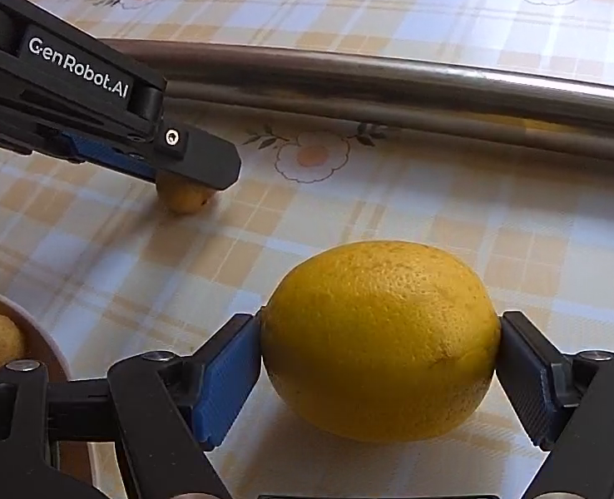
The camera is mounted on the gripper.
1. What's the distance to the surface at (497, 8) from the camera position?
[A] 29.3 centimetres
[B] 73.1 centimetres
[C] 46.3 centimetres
A
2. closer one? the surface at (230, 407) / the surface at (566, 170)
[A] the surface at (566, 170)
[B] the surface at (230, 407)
B
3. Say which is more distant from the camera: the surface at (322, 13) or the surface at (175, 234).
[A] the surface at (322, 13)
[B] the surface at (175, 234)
A
